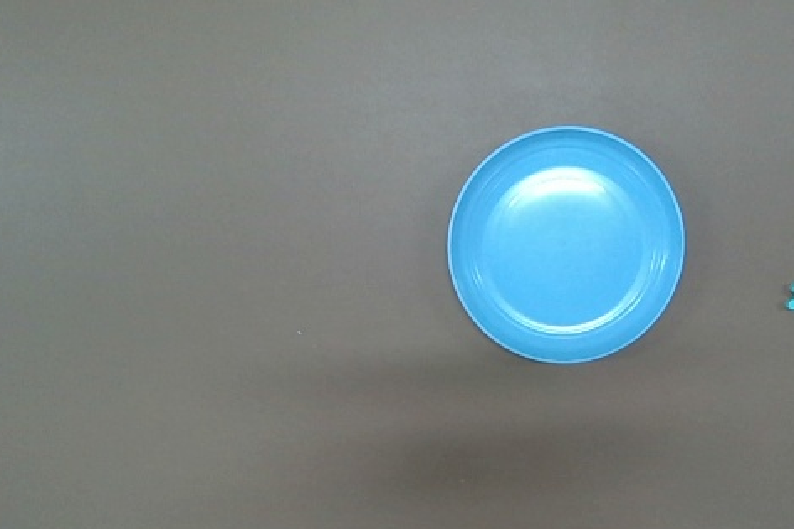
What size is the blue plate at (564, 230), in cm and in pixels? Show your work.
True size ≈ 19.6 cm
Edge pixels: (566, 126), (566, 361)
Apparent size = 361 - 126 = 235 px
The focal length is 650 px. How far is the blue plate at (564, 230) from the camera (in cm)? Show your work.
Depth = focal length · true size / apparent size = 650 · 19.6 / 235 = 54.2 cm
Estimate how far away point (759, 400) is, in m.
0.59
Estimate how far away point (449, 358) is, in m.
0.59
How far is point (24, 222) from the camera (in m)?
0.57
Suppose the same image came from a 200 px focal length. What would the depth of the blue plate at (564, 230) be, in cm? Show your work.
Depth = focal length · true size / apparent size = 200 · 19.6 / 235 = 16.7 cm
